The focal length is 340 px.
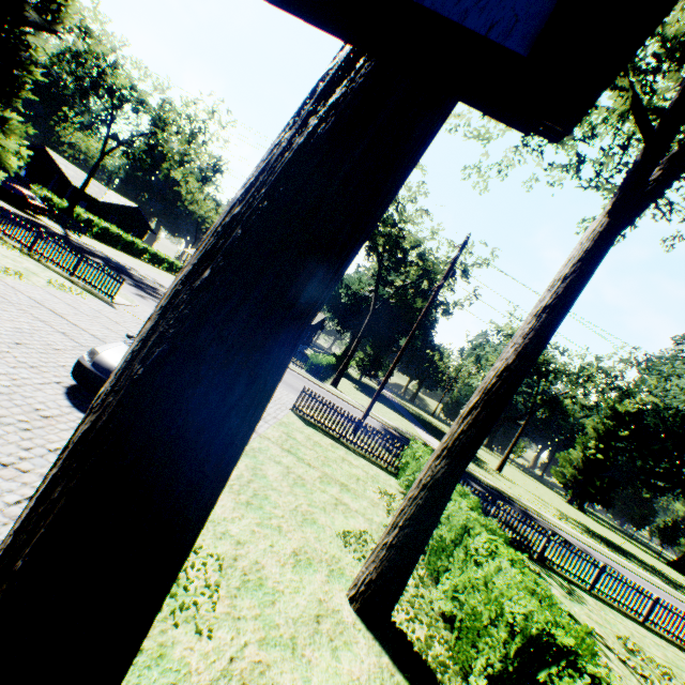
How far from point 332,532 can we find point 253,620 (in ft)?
11.0

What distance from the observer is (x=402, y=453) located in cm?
1548

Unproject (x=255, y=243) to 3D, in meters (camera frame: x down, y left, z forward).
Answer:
(-0.48, 0.42, 1.66)

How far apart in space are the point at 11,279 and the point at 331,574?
13.9 meters

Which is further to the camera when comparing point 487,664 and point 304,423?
point 304,423

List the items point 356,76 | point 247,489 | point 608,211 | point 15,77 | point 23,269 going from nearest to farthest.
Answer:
point 356,76
point 608,211
point 247,489
point 23,269
point 15,77

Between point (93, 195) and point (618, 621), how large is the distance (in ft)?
201

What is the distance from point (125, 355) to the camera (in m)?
1.77

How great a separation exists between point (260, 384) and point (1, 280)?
1428 centimetres

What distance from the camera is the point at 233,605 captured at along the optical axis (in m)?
4.53

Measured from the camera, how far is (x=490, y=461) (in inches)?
2122

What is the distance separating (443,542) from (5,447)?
8.32m

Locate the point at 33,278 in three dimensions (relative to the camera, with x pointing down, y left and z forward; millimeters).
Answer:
(-2449, 11875, 13172)

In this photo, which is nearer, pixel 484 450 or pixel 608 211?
pixel 608 211

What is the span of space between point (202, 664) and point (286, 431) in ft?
29.1

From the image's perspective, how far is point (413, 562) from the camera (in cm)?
568

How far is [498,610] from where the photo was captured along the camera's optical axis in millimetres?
5449

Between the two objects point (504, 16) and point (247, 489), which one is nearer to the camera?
point (504, 16)

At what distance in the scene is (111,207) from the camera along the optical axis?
48406 millimetres

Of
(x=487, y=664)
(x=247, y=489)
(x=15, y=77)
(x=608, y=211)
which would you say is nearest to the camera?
(x=487, y=664)

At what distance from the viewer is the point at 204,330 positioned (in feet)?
5.33

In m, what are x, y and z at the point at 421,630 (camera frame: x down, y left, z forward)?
(5.16, -1.41, 6.12)

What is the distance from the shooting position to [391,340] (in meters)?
57.2
